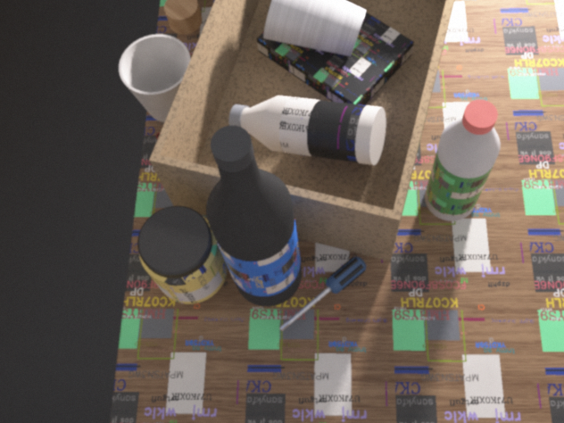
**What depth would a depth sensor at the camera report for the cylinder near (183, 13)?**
roughly 89 centimetres

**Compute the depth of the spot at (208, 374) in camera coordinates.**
roughly 74 centimetres

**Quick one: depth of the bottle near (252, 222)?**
roughly 57 centimetres

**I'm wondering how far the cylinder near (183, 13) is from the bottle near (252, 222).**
roughly 43 centimetres

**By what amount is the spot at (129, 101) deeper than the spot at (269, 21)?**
roughly 109 centimetres

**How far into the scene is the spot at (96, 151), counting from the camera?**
roughly 184 centimetres

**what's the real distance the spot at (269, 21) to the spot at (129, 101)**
roughly 117 centimetres

